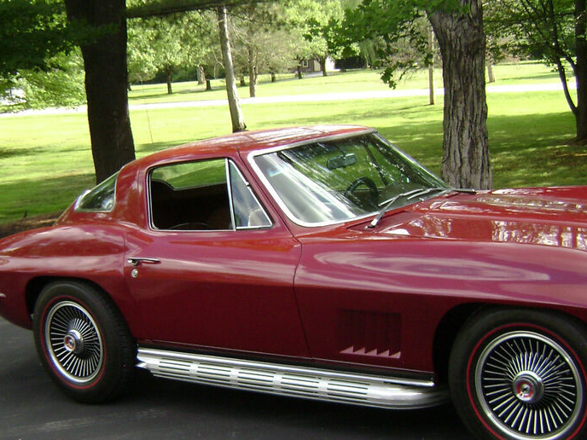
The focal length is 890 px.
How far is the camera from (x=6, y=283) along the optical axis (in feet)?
19.8

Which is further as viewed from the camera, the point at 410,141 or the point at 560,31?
the point at 410,141

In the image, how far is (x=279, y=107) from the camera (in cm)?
4841

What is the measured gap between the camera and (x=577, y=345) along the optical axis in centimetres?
375

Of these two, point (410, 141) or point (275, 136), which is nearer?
point (275, 136)

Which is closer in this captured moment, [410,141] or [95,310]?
[95,310]

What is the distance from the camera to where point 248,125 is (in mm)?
38993

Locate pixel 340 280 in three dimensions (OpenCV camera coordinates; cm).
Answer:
(24, 30, 444)

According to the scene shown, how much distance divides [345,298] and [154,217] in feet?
5.49

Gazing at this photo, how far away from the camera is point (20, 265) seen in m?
5.94

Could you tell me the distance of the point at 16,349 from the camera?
23.7 feet

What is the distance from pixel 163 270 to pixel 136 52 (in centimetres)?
4906

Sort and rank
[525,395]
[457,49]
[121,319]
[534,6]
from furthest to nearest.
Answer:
1. [534,6]
2. [457,49]
3. [121,319]
4. [525,395]

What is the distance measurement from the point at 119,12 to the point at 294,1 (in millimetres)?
2948

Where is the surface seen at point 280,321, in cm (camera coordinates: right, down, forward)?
(-7, 54, 471)

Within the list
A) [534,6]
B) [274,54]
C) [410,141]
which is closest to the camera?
[534,6]

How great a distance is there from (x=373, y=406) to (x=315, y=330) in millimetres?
501

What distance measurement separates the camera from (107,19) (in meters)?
14.0

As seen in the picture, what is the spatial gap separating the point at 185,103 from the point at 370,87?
1298cm

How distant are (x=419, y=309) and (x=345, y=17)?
6572mm

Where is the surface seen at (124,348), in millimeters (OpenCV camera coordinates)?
(-1035, 791, 5444)

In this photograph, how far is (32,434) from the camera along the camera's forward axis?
17.2 ft

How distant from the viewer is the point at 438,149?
23.3 meters
